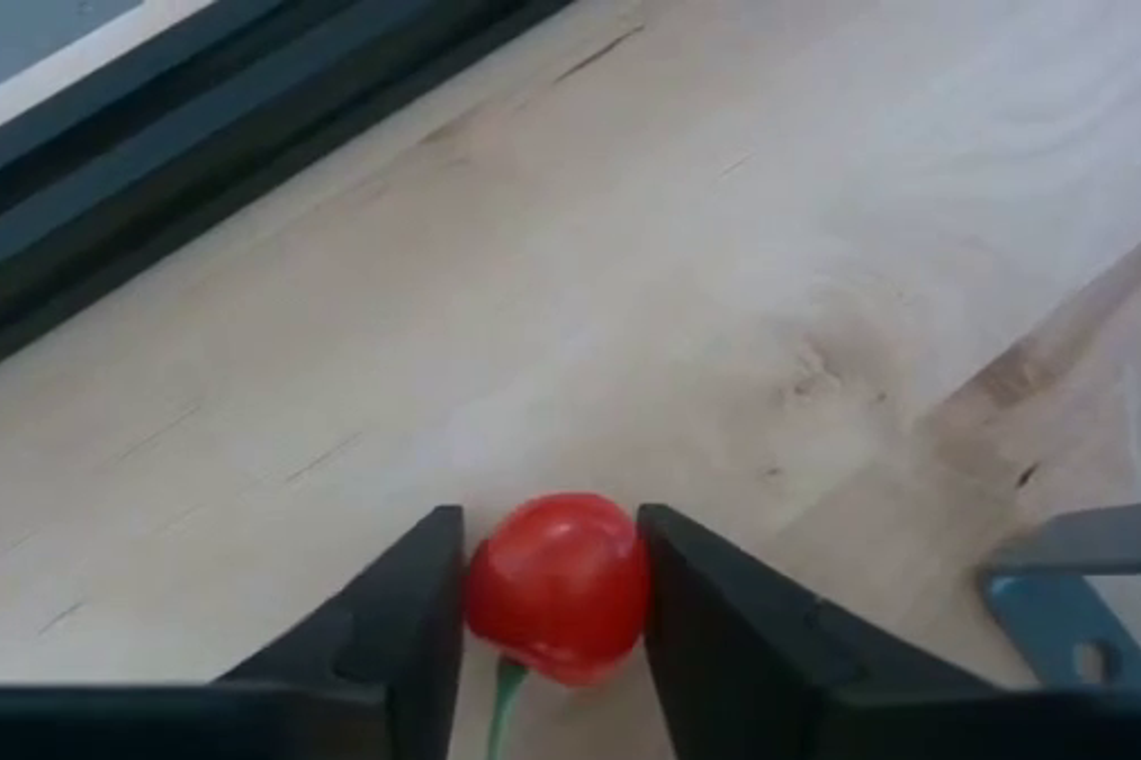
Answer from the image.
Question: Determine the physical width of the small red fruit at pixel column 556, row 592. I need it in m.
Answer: Approximately 0.023 meters

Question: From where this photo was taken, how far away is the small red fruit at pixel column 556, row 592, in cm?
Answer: Approximately 9.1 centimeters

